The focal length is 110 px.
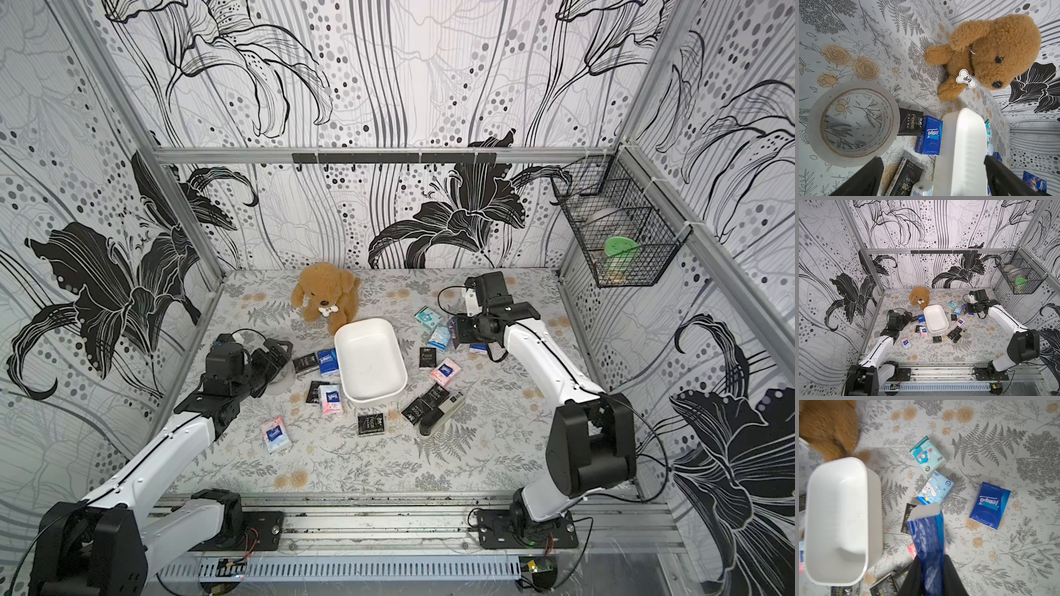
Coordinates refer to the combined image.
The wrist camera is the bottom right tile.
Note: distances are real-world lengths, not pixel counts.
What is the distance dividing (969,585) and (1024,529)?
0.154m

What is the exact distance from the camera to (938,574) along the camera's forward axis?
7.5 centimetres

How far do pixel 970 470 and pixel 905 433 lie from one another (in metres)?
0.194

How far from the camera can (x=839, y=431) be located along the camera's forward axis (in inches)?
11.22

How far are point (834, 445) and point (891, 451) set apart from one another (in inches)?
5.78

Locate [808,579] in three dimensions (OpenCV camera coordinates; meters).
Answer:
(-0.343, 0.216, 0.319)

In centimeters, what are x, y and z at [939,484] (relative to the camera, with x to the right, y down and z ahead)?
(2.2, -2.7, 22.9)

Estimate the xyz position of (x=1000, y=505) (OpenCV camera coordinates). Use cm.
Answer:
(13.2, 1.2, 19.9)

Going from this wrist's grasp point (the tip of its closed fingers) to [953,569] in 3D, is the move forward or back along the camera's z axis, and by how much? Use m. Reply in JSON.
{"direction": "back", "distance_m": 0.022}

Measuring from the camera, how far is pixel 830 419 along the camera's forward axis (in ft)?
0.867

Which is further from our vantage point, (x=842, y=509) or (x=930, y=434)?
(x=842, y=509)

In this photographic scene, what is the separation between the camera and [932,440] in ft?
0.908

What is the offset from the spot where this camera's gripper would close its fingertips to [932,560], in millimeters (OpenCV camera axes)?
(0, -10, -18)

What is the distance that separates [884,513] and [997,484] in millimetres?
275

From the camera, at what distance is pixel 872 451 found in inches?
12.37

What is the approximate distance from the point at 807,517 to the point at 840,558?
0.403 ft

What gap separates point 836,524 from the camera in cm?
30.8

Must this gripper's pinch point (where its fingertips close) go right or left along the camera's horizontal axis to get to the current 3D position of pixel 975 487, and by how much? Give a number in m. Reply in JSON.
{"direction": "right", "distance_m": 0.101}

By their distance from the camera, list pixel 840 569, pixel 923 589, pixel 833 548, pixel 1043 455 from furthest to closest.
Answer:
pixel 833 548 → pixel 840 569 → pixel 1043 455 → pixel 923 589

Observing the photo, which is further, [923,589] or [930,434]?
[930,434]

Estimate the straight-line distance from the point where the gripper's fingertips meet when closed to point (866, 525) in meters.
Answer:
0.175

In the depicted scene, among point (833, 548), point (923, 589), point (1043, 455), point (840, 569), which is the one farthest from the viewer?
point (833, 548)

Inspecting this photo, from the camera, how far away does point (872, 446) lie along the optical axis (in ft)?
1.035

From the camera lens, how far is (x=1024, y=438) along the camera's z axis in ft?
0.753

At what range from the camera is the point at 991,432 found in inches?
9.69

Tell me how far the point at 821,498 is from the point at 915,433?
28.7cm

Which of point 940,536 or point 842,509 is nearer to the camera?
point 940,536
